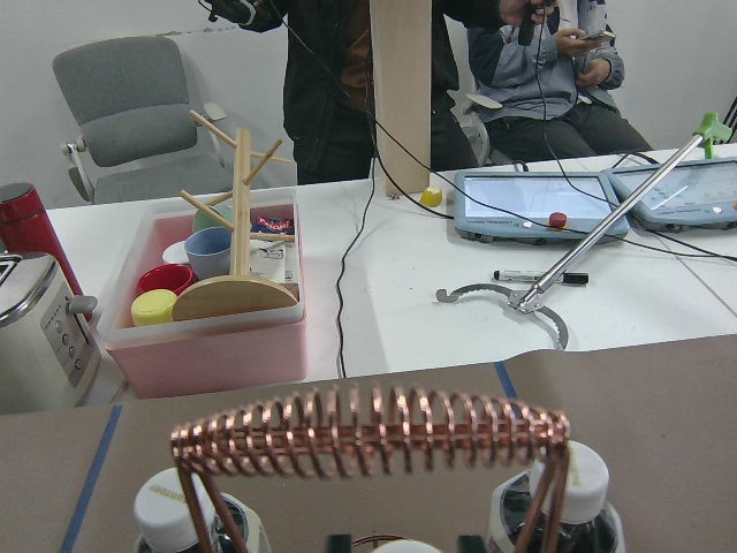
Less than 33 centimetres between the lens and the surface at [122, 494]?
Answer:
no
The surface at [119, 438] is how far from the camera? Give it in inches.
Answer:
about 20.4 inches
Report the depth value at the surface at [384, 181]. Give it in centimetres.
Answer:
about 110.5 centimetres
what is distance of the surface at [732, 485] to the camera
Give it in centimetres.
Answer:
about 44.3 centimetres
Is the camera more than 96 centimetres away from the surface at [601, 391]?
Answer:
no
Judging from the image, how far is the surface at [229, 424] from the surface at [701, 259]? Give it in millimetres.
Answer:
about 948 millimetres
